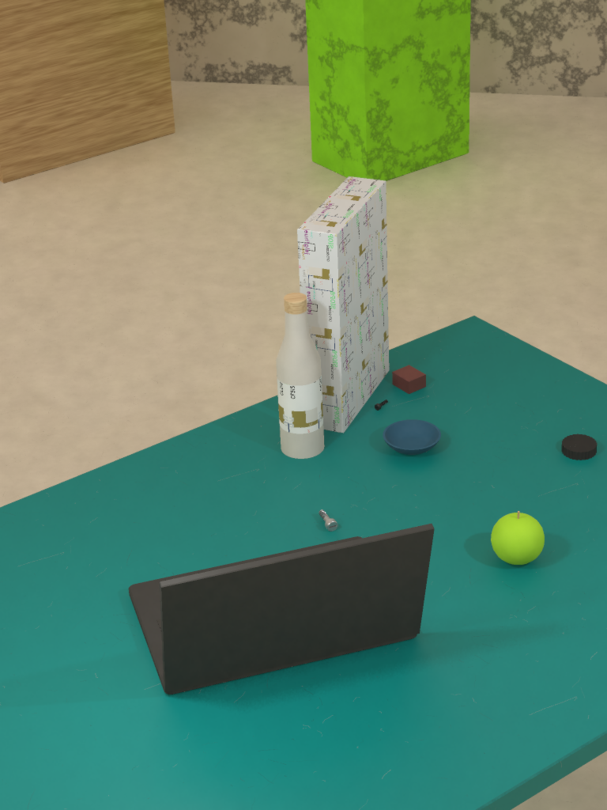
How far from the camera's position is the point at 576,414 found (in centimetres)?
230.0

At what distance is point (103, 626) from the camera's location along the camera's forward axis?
1928mm

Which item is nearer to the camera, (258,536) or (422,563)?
(422,563)

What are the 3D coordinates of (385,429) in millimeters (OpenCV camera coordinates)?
(113, 34, 2245)

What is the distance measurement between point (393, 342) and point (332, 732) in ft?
7.348

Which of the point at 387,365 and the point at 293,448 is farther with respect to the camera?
the point at 387,365

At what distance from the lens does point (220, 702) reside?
1.801 metres

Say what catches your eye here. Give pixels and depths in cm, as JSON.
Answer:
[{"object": "bolt", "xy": [329, 521], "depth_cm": 207.0}, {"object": "block", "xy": [409, 379], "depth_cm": 235.9}]

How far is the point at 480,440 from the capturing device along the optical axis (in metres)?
2.249

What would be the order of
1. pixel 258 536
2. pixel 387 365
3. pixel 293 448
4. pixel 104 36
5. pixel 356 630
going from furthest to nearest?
pixel 104 36 > pixel 387 365 > pixel 293 448 > pixel 258 536 > pixel 356 630

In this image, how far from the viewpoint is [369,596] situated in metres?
1.798

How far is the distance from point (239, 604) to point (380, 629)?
0.195 metres

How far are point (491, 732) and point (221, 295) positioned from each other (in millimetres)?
2558

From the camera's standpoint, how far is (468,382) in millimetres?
2390

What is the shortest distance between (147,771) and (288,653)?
0.708 feet

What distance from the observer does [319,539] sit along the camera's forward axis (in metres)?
2.063

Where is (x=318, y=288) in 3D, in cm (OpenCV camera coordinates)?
(2.0, -15.6, 217.9)

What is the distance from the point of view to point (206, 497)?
2156mm
